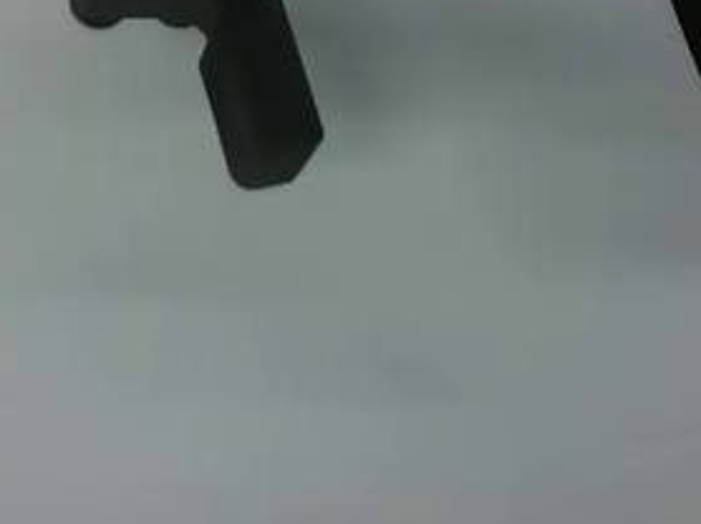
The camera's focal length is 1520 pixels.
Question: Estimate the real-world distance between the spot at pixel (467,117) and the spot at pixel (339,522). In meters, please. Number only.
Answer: 0.08

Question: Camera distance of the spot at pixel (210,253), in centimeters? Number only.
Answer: 26

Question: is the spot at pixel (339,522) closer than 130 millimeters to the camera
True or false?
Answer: false

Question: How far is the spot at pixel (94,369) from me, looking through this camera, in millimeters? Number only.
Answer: 246

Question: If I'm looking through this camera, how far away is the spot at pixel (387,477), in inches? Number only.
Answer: 9

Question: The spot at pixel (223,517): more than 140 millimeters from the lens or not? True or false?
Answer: true

